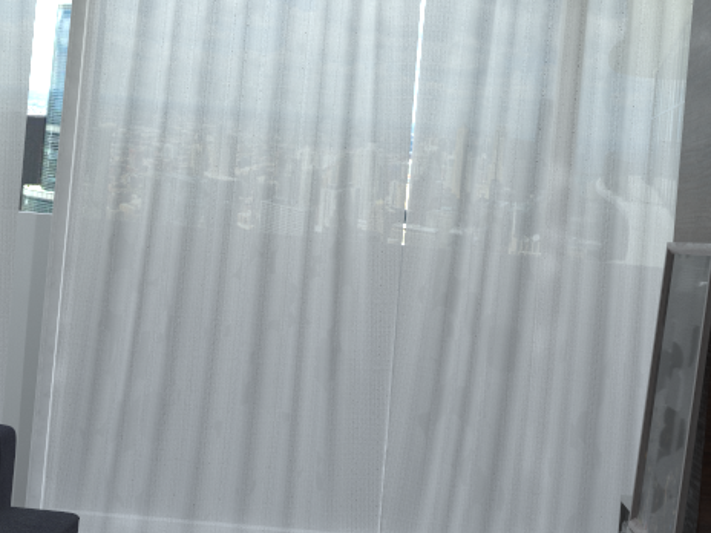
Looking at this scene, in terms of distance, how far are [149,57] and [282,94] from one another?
1.51 feet

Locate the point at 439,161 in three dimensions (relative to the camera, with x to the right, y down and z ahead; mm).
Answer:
(281, -353, 4521)

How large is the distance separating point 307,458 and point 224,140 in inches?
43.3

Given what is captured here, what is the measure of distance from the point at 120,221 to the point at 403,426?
1158 millimetres

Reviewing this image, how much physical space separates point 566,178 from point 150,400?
1.57 meters

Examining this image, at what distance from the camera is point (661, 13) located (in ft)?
14.6

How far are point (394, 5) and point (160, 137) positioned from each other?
35.3 inches

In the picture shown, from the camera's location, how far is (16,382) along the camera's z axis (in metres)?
4.72

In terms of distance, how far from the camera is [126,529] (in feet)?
15.0

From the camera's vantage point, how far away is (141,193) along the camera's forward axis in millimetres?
4563

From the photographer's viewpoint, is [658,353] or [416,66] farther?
[416,66]

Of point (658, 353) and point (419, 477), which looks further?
point (419, 477)

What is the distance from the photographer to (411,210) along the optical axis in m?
4.50

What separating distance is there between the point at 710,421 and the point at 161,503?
227cm

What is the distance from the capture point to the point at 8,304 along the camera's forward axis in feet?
15.1

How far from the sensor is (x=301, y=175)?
4.55 m

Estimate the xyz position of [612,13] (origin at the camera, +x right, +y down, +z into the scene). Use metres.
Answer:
(0.86, -0.85, 4.45)

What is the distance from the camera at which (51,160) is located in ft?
15.4

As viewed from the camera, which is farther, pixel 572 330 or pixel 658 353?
pixel 572 330

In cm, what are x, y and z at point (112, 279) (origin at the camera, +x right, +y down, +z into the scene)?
(-80, 4, 449)

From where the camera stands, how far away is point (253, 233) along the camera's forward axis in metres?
4.55
